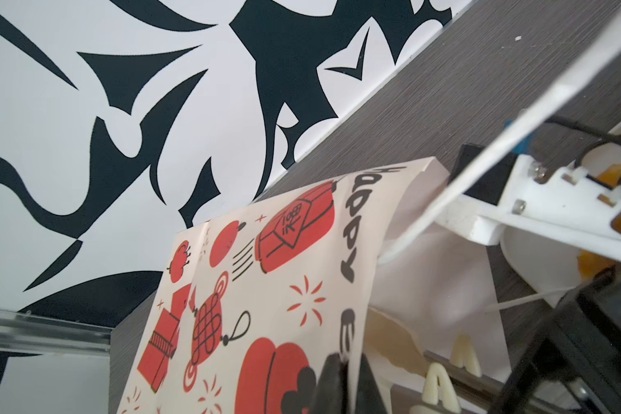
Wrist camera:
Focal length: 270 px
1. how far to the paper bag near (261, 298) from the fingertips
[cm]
That's about 6.8 centimeters.
